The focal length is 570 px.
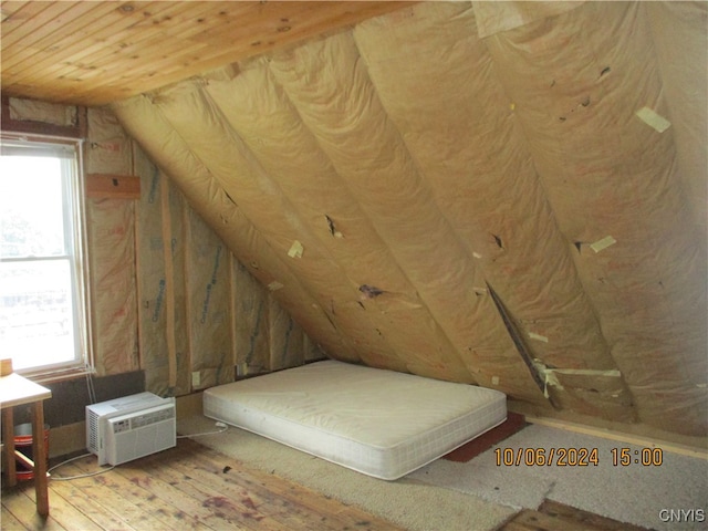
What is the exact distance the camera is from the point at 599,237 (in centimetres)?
246

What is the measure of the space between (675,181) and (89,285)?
3270mm

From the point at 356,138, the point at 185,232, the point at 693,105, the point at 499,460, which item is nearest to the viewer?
the point at 693,105

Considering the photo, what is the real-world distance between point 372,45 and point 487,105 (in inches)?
20.0

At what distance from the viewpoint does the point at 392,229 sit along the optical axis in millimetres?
3066

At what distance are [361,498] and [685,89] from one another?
2228 mm

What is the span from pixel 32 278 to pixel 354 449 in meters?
2.19

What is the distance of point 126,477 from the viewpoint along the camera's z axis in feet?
10.3

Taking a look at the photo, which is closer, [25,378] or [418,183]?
[418,183]

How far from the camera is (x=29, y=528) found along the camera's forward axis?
261 cm

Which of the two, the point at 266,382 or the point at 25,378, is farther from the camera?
the point at 266,382

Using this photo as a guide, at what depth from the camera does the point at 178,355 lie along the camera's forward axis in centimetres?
407

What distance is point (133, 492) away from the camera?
2947 millimetres

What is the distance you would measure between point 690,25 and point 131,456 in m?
3.40

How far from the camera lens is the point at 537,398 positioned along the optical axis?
12.0ft

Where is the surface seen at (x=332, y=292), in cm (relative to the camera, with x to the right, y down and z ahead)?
(-15, 19, 396)

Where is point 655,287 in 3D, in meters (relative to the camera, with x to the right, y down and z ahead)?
(1.33, 0.10, 2.51)

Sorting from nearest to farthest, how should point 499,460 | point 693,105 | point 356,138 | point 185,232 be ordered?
point 693,105 < point 356,138 < point 499,460 < point 185,232

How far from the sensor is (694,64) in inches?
68.8

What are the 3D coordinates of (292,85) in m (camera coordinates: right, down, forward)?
(-0.28, -0.82, 2.58)

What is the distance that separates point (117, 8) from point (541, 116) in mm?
1605

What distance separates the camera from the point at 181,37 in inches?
91.6

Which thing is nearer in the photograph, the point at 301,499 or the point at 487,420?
the point at 301,499
